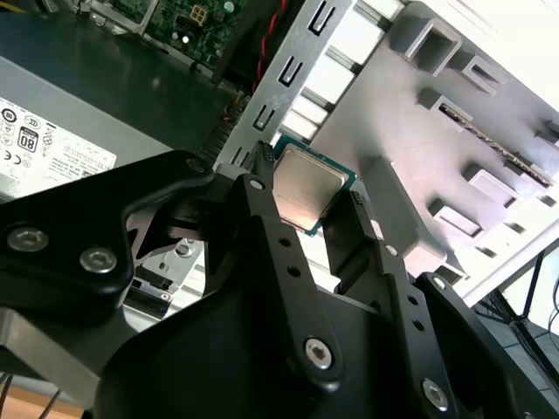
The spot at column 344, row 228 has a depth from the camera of 140 mm.
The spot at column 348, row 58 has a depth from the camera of 292 mm.
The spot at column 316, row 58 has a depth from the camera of 133 mm.
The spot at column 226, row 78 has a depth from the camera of 155 mm.
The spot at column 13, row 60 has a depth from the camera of 155 mm.
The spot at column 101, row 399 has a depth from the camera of 51 mm.
